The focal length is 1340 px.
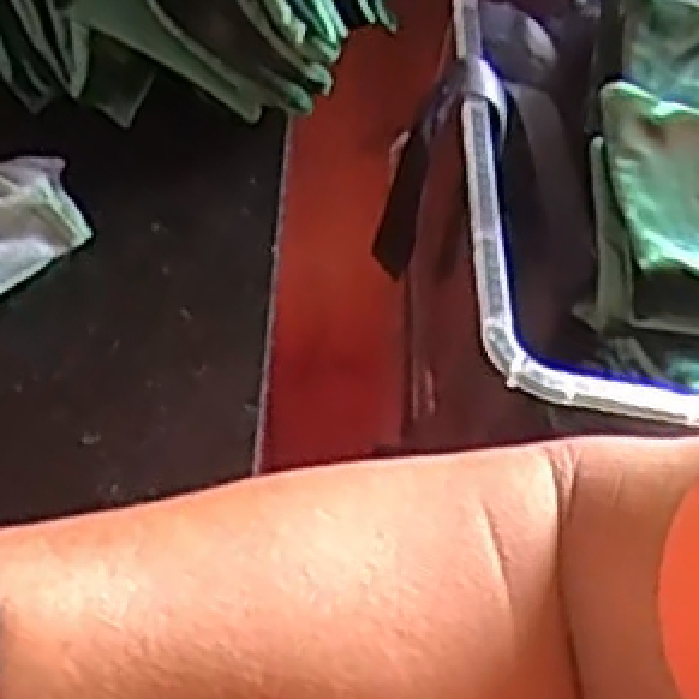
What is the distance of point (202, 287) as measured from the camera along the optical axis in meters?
0.466

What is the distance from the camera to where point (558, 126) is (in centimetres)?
56.9

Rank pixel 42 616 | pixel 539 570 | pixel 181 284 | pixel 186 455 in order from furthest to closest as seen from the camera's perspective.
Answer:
pixel 181 284 > pixel 186 455 > pixel 539 570 > pixel 42 616

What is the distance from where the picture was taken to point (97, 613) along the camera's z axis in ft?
0.975

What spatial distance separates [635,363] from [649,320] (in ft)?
0.068

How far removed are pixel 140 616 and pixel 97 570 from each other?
0.014 meters

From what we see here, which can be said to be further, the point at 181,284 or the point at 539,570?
the point at 181,284

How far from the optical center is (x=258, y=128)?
51.7cm

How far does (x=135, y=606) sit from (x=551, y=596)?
0.347ft

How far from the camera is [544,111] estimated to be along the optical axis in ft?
1.866

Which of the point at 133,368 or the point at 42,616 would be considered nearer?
the point at 42,616

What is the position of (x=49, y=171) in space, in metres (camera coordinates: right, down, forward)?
(-0.111, -0.066, 0.492)

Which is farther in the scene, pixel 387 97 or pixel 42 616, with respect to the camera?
pixel 387 97

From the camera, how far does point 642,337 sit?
0.473 meters

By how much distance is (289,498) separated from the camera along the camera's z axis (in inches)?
13.20

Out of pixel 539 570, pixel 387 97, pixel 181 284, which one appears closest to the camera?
pixel 539 570

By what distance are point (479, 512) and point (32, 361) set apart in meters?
0.174

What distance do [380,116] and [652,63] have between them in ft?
1.069

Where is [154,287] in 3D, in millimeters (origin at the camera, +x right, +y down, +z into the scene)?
(-68, -22, 467)

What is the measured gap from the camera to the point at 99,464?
41.7cm

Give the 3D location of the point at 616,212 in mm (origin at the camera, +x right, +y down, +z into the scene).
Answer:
(97, -50, 483)

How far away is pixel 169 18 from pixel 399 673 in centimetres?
26.2

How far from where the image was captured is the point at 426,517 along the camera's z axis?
0.340 metres
